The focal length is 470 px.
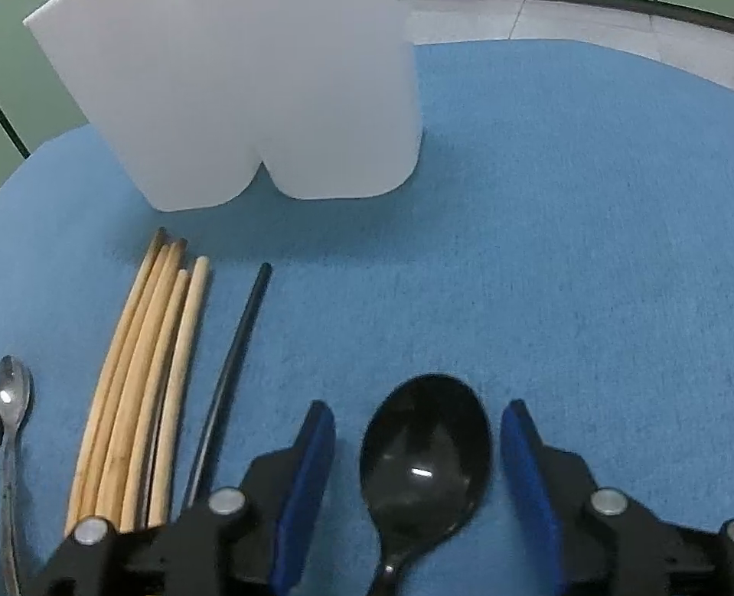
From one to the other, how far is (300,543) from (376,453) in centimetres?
3.9

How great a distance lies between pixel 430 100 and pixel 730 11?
1788mm

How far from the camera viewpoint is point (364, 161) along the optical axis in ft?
0.581

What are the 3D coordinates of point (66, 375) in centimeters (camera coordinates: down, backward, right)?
(3.3, -17.2, -13.2)

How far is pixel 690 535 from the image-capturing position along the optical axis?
0.064m

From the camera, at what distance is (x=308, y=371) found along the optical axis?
0.484 feet

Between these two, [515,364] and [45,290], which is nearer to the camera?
[515,364]

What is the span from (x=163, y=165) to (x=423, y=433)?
16.2 cm

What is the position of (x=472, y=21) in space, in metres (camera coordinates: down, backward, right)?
(-0.948, -1.370, 0.336)

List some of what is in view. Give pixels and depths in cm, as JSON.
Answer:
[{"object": "blue-covered table", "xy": [646, 227], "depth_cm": 15.0}, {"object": "black spoon", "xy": [425, 460], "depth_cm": 11.3}, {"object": "single black stick", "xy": [233, 365], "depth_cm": 15.3}]

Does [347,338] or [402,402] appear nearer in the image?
[402,402]

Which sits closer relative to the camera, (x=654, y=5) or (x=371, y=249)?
(x=371, y=249)

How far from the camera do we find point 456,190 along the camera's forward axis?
0.179 meters

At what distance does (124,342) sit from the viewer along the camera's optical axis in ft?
0.570

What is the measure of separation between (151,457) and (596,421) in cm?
14.1

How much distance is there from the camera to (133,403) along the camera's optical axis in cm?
15.2

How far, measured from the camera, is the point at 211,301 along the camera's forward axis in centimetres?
17.4

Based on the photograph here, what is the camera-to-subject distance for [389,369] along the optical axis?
0.142 metres
